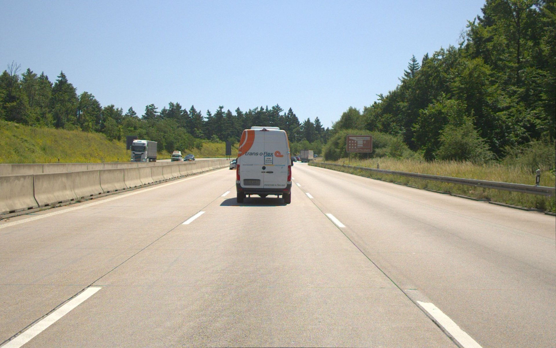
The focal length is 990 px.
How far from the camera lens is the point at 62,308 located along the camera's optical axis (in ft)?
33.8

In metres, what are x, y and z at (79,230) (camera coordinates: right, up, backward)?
(-4.18, -1.26, -21.12)

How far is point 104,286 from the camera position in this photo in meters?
11.9

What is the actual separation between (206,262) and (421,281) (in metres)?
3.52

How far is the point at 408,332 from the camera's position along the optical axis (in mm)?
9049

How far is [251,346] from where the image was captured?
8186mm

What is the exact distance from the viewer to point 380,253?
1693 cm

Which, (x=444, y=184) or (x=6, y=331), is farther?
(x=444, y=184)

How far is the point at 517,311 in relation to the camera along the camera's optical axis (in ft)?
34.2

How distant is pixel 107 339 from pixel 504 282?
20.9ft

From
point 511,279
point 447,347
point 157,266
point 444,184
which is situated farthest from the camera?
point 444,184

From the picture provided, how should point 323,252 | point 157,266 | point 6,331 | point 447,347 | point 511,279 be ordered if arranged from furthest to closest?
point 323,252
point 157,266
point 511,279
point 6,331
point 447,347

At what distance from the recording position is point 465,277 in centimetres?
1344

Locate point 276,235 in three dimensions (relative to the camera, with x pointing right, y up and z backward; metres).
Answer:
(0.02, -1.33, -20.39)

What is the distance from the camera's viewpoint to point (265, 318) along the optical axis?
31.6ft

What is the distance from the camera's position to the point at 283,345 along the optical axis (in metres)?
8.29

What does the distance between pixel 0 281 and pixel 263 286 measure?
3225mm

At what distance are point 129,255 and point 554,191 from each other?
20986 millimetres

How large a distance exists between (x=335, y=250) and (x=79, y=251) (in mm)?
4389

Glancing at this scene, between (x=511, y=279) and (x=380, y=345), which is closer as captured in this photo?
(x=380, y=345)

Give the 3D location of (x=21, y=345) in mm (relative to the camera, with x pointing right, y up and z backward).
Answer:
(-2080, -1419, -8114)

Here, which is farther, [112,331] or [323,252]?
[323,252]

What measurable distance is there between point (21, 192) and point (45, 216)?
8.89ft
